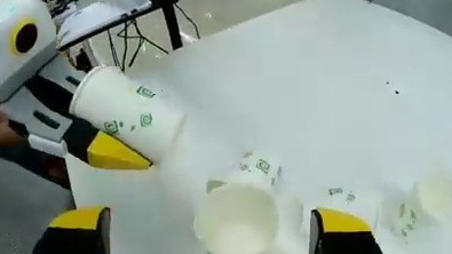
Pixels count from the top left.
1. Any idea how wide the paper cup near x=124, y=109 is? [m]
Best guess: 0.047 m.
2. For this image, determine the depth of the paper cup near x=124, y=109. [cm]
Maybe 17.2 cm.
